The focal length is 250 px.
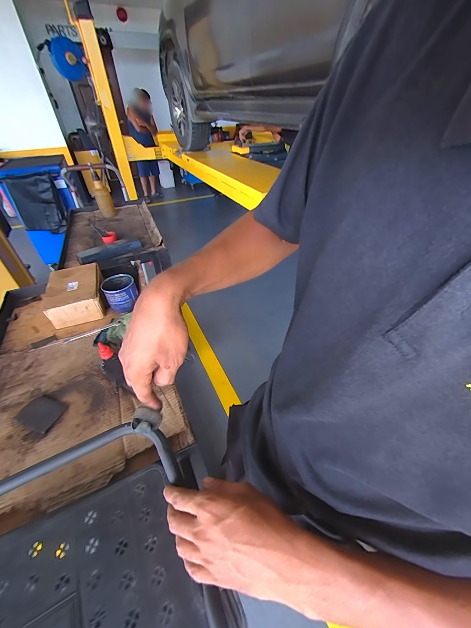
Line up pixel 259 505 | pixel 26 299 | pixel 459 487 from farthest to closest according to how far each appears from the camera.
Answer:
pixel 26 299, pixel 259 505, pixel 459 487

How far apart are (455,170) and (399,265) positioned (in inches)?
2.26

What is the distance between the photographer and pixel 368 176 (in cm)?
18.9

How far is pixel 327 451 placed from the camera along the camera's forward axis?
25.6 cm

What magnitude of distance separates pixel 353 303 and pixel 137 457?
511 mm

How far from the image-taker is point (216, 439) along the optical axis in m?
1.249

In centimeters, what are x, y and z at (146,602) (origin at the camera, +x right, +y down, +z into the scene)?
(-10.8, 35.1, 30.5)

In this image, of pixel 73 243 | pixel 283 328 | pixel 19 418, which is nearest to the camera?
pixel 19 418

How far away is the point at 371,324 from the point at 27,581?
20.19 inches

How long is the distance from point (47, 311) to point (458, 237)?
3.070ft

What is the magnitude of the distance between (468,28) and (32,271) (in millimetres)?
2886

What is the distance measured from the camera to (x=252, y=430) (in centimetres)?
42.4

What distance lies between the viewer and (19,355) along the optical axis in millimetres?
724

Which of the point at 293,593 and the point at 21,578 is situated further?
the point at 21,578

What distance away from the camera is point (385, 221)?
174 millimetres

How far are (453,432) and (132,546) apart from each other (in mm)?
413

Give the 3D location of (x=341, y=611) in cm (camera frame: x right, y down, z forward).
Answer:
(8.7, 24.2, 20.5)

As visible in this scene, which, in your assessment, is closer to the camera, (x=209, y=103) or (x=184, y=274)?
(x=184, y=274)

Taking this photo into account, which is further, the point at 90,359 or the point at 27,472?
the point at 90,359

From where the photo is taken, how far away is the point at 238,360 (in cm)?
169.0

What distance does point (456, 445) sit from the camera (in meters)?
0.168

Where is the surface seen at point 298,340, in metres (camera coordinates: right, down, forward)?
(0.074, 0.031, 0.295)

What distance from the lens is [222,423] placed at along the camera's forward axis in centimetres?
130.7
